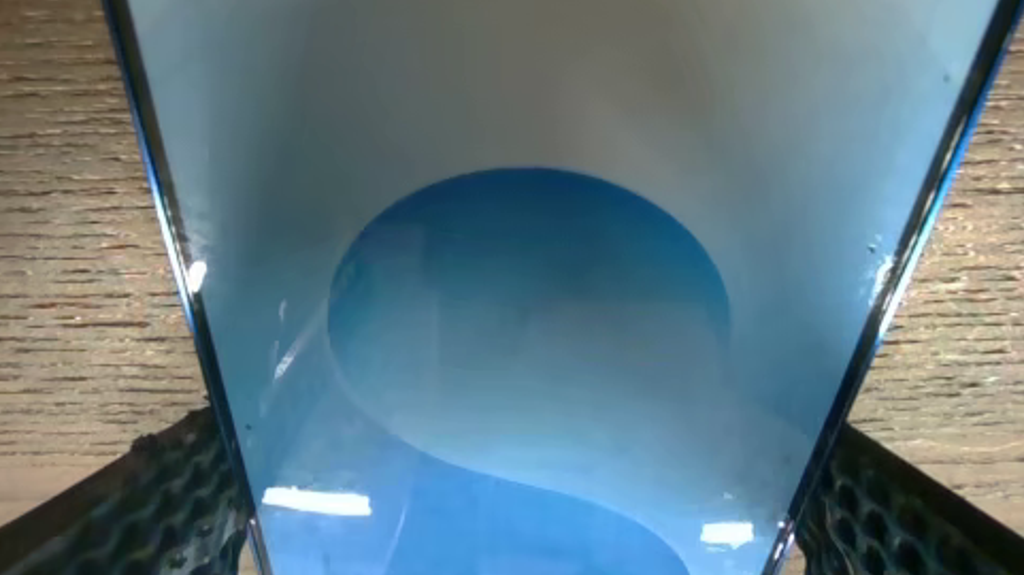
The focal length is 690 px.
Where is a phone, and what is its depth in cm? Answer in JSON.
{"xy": [560, 75], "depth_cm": 6.0}
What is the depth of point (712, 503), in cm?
8.7
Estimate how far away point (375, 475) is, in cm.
8.5
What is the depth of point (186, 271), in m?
0.07
